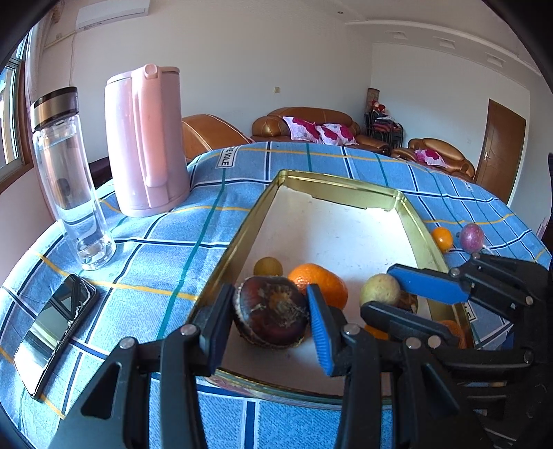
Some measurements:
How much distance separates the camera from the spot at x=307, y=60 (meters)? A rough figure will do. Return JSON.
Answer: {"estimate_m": 2.27}
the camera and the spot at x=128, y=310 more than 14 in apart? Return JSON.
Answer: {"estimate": false}
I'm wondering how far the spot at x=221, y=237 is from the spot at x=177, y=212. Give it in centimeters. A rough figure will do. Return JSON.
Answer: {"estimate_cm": 10}
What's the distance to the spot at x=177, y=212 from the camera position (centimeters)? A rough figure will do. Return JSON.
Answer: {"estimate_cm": 29}
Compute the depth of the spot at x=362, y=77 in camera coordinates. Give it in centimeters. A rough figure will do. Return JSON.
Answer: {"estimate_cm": 299}
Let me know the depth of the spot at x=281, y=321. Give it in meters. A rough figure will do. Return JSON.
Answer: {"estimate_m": 0.09}
